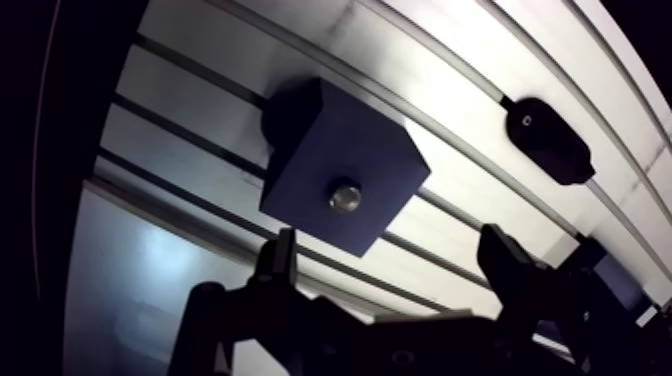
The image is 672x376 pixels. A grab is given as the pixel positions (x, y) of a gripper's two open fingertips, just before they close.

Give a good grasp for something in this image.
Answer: [[589, 271], [617, 233]]

